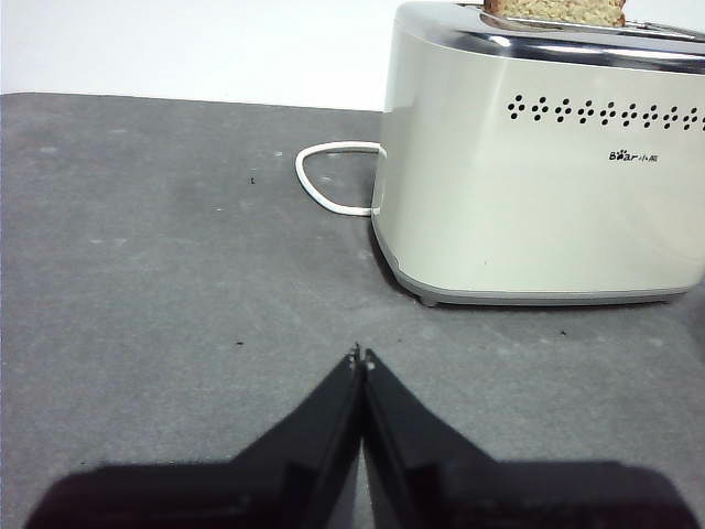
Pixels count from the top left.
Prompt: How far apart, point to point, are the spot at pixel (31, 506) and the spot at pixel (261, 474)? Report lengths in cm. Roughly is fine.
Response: Just about 22 centimetres.

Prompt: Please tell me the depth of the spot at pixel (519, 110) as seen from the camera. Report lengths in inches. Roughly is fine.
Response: Roughly 11 inches.

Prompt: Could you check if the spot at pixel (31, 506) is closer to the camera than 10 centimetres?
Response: No.

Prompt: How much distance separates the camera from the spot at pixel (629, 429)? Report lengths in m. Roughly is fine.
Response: Roughly 0.28 metres from the viewpoint.

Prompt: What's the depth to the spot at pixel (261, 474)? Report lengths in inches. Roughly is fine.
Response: Depth: 2 inches.

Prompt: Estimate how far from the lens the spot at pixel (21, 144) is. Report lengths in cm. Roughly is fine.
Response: 54 centimetres from the camera.

